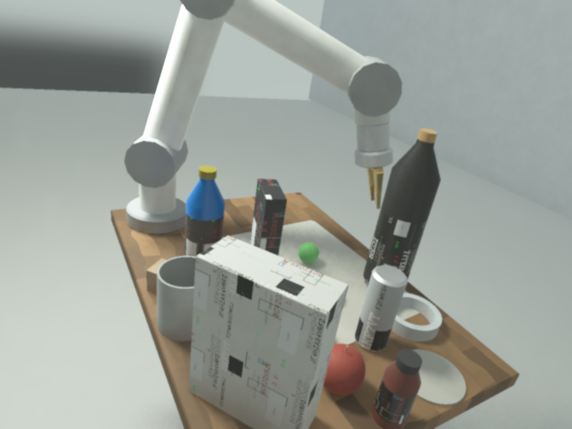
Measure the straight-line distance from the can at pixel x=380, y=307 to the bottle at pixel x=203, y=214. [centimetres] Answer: 32 cm.
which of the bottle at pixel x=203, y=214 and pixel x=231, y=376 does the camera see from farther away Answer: The bottle at pixel x=203, y=214.
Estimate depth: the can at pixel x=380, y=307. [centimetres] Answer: 61 cm.
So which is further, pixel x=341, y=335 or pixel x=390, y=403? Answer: Pixel x=341, y=335.
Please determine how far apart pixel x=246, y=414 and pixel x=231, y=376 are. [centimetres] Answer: 6 cm.
